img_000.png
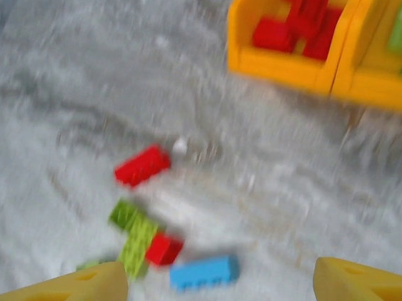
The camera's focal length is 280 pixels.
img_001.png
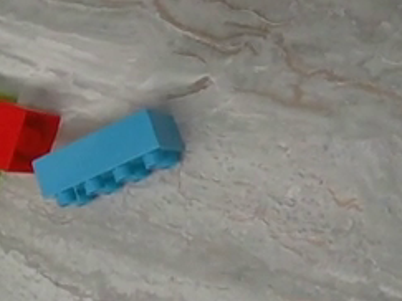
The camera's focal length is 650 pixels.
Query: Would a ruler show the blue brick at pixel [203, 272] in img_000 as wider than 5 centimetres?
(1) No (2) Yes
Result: 1
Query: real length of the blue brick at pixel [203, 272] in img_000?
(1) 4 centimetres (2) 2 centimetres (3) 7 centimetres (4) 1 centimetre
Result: 3
